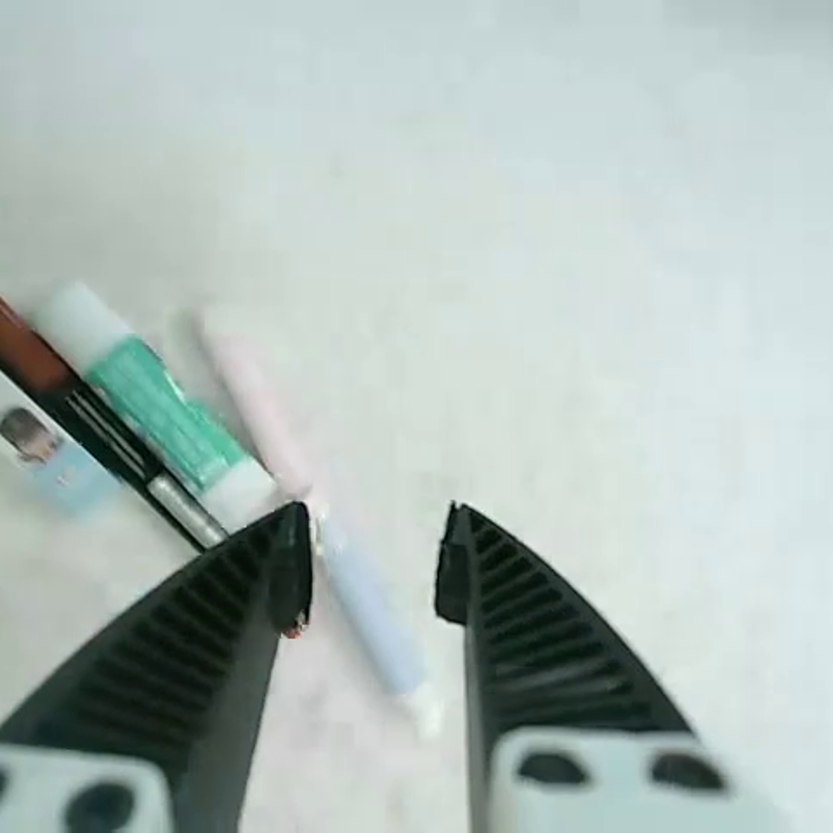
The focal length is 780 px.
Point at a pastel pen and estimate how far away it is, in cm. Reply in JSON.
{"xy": [351, 577], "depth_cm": 23.8}
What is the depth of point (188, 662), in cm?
9.3
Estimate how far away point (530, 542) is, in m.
0.248
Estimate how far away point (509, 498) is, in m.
0.250
